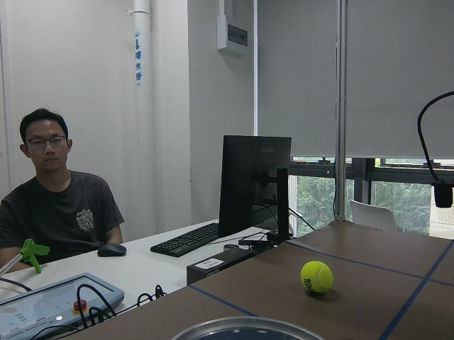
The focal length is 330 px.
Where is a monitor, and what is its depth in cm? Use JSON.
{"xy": [252, 159], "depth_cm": 111.2}
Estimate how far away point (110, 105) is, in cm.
246.9
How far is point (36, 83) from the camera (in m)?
2.117
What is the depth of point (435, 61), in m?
2.008
